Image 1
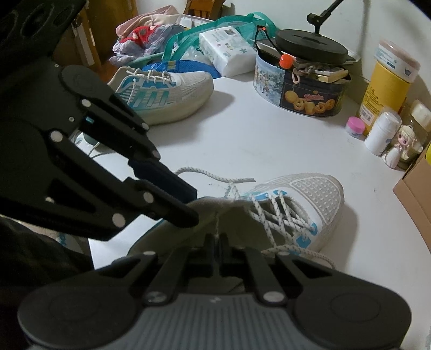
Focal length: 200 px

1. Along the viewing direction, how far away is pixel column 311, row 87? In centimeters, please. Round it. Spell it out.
thirty-one centimetres
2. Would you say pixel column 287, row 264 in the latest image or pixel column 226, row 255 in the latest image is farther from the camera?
pixel column 226, row 255 in the latest image
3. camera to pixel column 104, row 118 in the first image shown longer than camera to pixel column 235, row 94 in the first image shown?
nope
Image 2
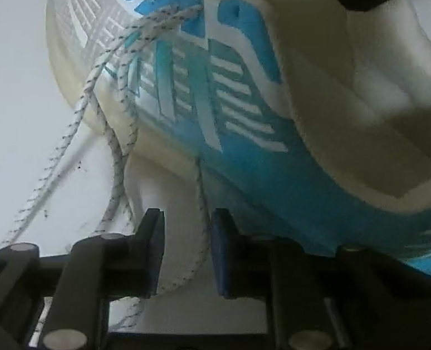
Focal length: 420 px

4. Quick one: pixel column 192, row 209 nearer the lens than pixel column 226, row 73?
nope
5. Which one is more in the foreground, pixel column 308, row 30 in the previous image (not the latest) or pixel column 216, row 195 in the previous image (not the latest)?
pixel column 216, row 195 in the previous image (not the latest)
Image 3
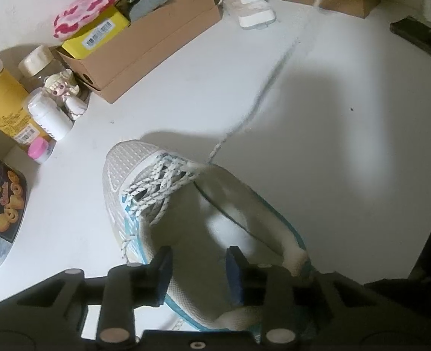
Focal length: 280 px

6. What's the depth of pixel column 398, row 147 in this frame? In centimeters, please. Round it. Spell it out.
twenty-six centimetres
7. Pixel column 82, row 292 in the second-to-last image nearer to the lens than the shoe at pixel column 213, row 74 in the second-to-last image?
yep
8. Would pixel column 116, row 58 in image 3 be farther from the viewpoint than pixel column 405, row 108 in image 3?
yep
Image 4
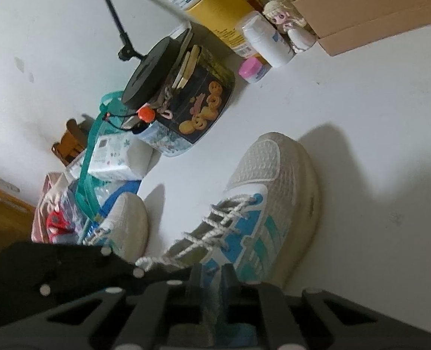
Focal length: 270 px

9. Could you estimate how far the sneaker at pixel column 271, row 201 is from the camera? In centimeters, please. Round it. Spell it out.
twenty-two centimetres
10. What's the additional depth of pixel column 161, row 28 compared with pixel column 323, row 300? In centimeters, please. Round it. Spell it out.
fifty centimetres
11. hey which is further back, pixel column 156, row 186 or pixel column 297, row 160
pixel column 156, row 186
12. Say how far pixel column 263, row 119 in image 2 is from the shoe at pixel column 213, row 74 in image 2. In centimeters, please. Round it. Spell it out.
two centimetres
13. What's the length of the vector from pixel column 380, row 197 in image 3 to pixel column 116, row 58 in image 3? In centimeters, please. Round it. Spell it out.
forty-two centimetres
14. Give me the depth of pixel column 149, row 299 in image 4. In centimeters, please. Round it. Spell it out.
eight centimetres
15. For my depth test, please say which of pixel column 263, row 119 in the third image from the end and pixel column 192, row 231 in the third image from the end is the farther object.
pixel column 192, row 231 in the third image from the end
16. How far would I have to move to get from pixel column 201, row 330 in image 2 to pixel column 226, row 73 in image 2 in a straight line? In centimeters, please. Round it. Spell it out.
eleven centimetres
